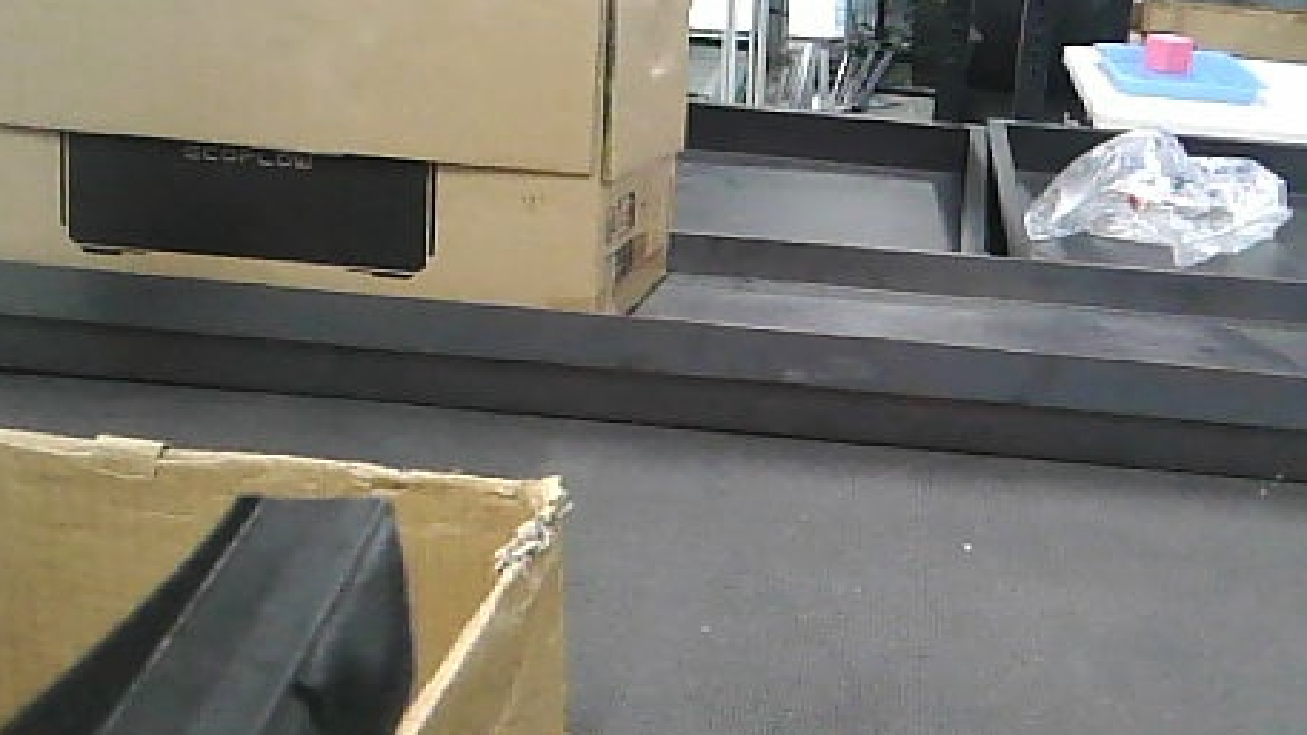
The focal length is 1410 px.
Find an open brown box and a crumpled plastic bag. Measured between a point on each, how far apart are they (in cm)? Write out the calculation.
Open brown box: pixel (476, 710), depth ≈ 39.7 cm
Crumpled plastic bag: pixel (1162, 195), depth ≈ 168.2 cm
Offset across the image ≈ 49.3 cm
Depth offset = 168.2 − 39.7 = 128.5 cm
Straight-line distance = √(offset across the image² + depth offset²) = √(49.3² + 128.5²) = 137.6 cm
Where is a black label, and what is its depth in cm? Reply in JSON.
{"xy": [250, 207], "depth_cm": 94.7}
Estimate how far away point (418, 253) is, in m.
0.951
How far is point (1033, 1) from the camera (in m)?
2.357
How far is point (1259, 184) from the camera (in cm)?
172.7
